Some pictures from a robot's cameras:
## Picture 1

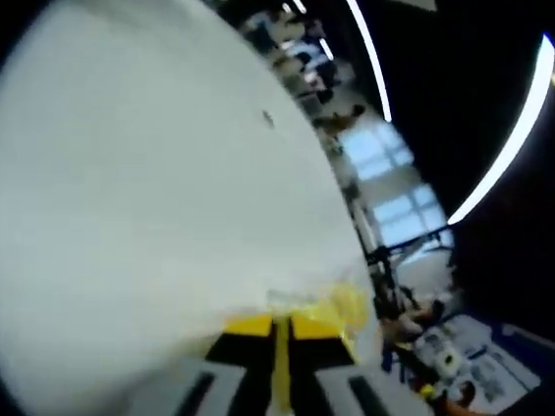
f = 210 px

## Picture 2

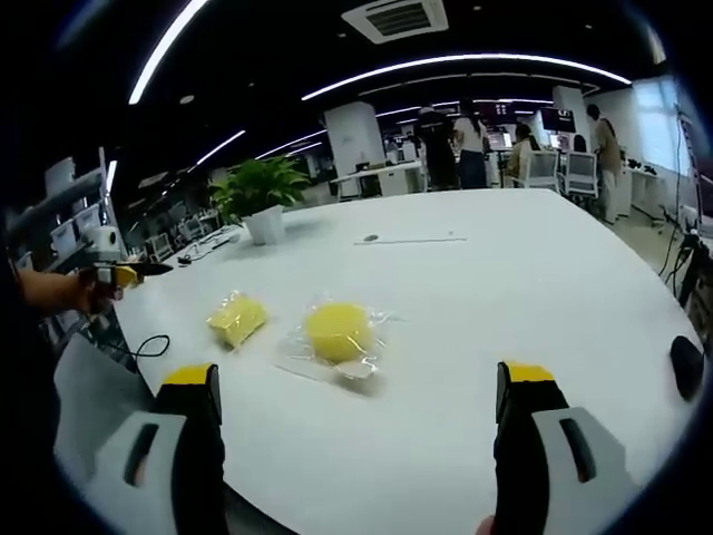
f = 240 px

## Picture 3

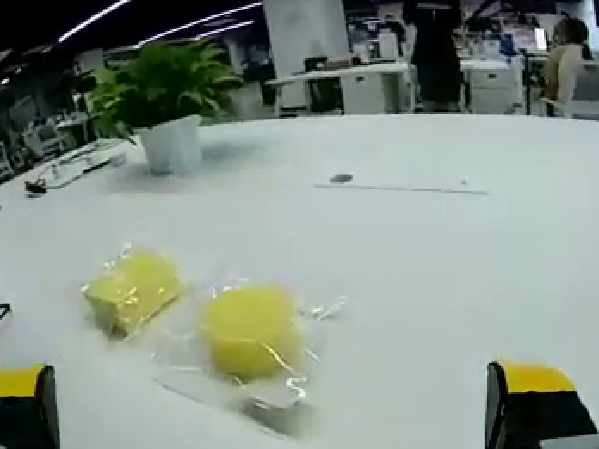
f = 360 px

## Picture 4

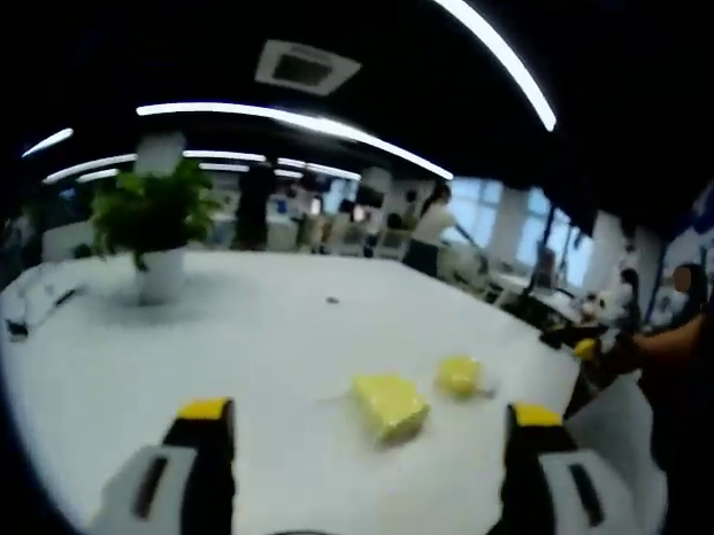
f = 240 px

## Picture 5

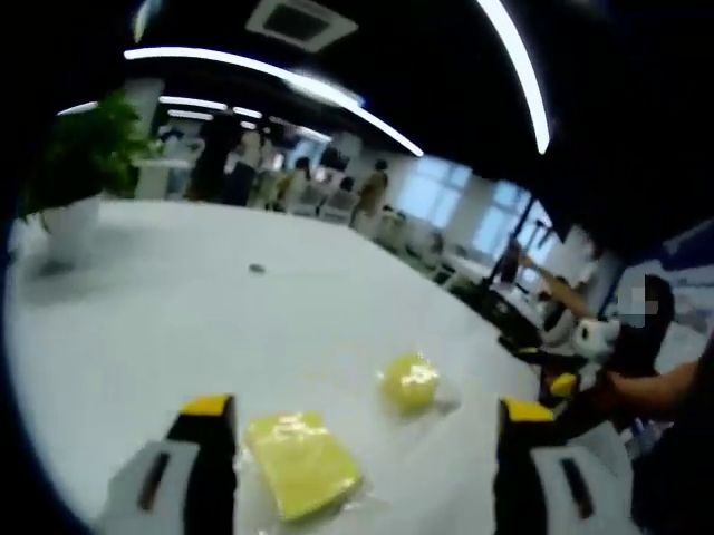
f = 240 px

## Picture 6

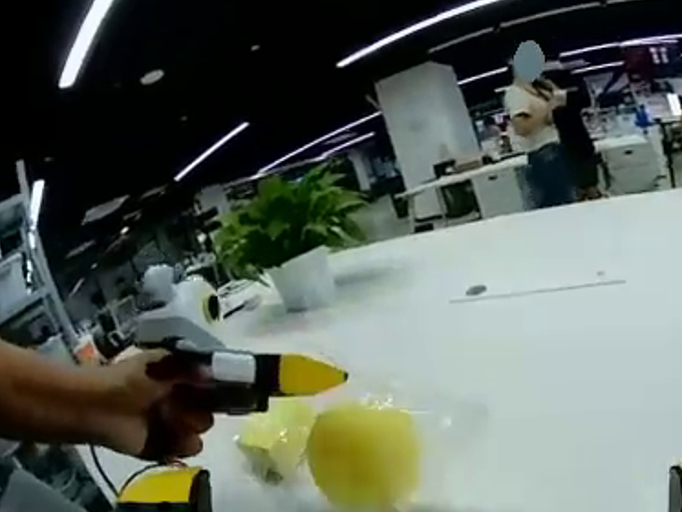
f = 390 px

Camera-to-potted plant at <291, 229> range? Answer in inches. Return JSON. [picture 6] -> {"estimate_in": 34.6}
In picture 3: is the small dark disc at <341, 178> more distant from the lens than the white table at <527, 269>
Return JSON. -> {"estimate": true}
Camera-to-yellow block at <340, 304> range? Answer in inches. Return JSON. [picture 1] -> {"estimate_in": 10.2}
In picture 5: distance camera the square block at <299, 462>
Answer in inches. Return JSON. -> {"estimate_in": 5.4}
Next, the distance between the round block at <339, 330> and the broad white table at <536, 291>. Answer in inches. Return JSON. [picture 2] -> {"estimate_in": 11.6}
